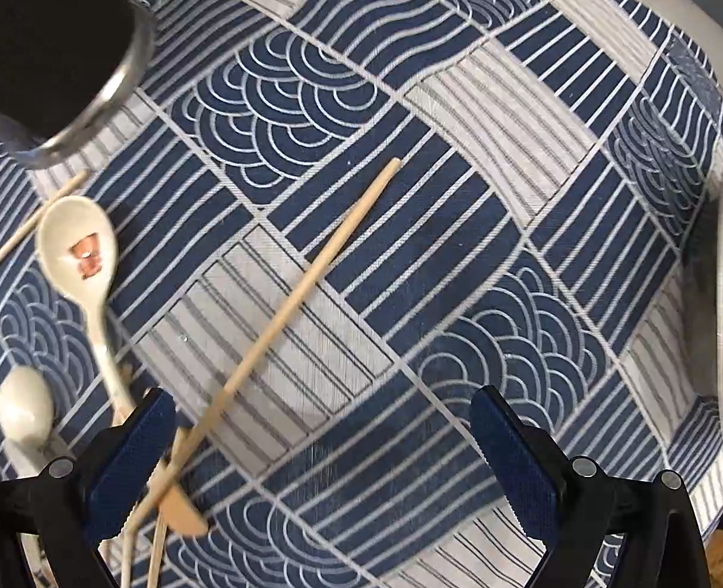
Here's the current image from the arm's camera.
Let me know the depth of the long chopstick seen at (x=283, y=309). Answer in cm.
12.8 cm.

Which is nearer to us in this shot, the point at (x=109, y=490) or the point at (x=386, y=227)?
The point at (x=109, y=490).

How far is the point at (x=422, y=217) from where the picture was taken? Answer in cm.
13.5 cm.

